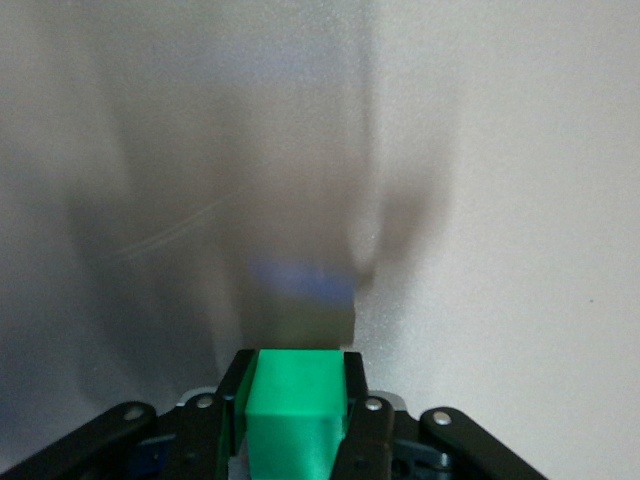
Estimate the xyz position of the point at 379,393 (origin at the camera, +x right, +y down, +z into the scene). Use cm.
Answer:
(2.0, 5.2, 13.5)

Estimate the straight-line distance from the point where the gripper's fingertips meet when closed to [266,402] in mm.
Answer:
45

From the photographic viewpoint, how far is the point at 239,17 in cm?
11.7

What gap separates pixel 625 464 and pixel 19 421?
11.69 inches

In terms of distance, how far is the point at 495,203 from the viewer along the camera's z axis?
0.140m

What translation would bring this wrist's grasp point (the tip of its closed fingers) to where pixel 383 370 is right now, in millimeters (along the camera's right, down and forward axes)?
(37, -6, 7)

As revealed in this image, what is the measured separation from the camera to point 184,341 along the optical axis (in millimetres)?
166

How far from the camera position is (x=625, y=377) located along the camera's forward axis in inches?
6.72

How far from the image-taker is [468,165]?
134 mm

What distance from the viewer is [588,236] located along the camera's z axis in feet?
0.473

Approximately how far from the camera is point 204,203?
141 mm

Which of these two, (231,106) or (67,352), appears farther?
(67,352)

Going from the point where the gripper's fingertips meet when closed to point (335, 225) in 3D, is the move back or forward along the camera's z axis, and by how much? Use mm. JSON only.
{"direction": "back", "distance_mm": 20}

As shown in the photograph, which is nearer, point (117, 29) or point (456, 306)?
point (117, 29)

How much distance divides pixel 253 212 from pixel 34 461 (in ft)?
0.301

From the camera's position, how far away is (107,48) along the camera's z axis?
0.121 m

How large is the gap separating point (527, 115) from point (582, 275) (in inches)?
2.71

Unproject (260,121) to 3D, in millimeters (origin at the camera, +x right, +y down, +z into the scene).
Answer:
(-21, -41, 130)

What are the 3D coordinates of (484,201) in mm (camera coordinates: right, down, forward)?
(58, -15, 140)

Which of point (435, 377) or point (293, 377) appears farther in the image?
point (435, 377)

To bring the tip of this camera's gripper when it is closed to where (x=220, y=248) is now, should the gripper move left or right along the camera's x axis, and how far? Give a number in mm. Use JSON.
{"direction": "left", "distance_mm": 29}

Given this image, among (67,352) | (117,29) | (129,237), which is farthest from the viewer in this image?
(67,352)

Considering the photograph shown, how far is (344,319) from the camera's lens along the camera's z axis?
161mm

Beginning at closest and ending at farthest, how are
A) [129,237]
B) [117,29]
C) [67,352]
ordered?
[117,29] → [129,237] → [67,352]

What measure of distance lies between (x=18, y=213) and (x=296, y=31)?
0.402 ft

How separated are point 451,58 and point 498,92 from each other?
0.019m

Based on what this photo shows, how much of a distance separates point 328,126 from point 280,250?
49mm
